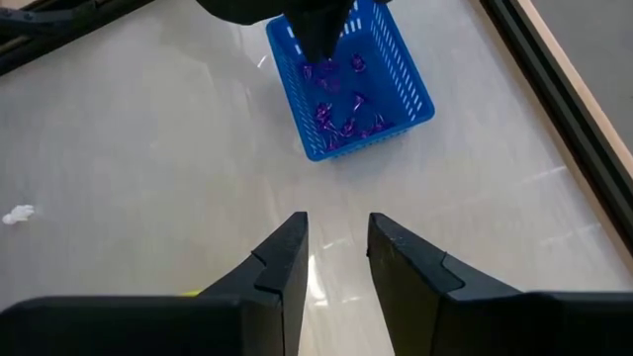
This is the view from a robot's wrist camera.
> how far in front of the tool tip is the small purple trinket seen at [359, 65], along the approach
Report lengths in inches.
About 10.6 inches, forward only.
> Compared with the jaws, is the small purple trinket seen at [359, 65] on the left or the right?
Should be right.
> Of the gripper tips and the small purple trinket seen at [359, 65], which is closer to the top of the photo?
The small purple trinket seen at [359, 65] is closer to the top edge than the gripper tips.
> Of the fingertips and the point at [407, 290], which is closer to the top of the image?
The fingertips are closer to the top edge than the point at [407, 290].
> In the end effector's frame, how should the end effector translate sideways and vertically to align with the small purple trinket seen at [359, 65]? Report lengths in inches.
Move the gripper 1.5 inches right and 1.8 inches up.
